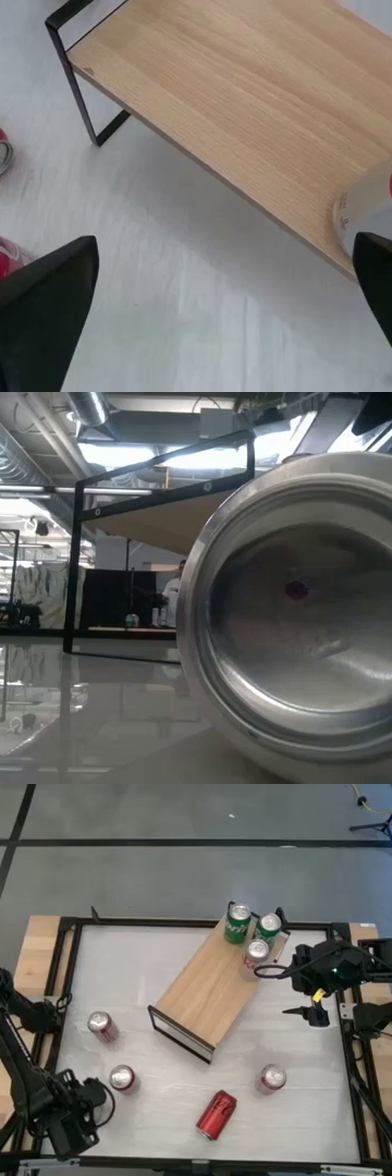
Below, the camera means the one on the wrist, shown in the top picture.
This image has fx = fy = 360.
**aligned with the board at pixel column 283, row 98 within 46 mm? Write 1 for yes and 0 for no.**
0

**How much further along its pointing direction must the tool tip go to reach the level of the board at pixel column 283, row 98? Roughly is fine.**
I'd say 185 mm.

